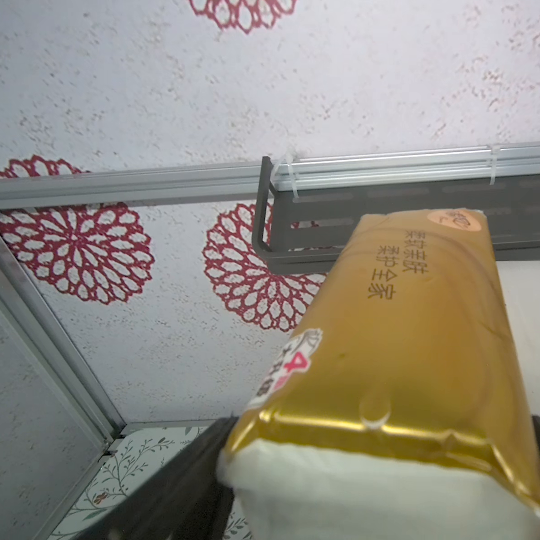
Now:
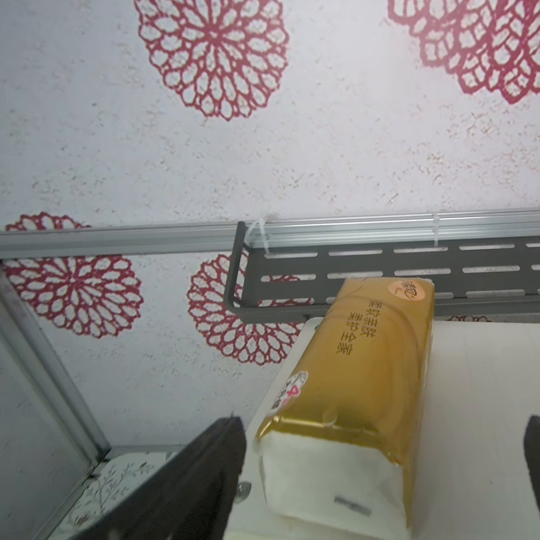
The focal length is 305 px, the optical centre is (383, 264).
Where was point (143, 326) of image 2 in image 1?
[155, 289]
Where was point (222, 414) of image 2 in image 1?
[243, 387]
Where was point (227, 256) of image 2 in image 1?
[248, 204]
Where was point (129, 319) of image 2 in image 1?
[139, 281]
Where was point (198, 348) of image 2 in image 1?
[216, 313]
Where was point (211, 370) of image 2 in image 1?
[231, 338]
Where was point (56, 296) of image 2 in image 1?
[56, 256]
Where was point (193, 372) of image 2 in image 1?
[212, 341]
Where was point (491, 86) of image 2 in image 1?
out of view
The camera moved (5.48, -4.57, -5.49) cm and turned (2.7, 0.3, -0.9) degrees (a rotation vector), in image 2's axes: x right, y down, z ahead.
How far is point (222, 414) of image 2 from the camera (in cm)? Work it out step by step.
Same point in image 1: (243, 387)
Lens distortion: small, but non-square pixels can throw off triangulation
Estimated depth ≈ 60.6 cm
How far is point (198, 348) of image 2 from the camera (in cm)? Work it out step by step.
Same point in image 1: (216, 313)
Lens distortion: small, but non-square pixels can throw off triangulation
Estimated depth ≈ 54.0 cm
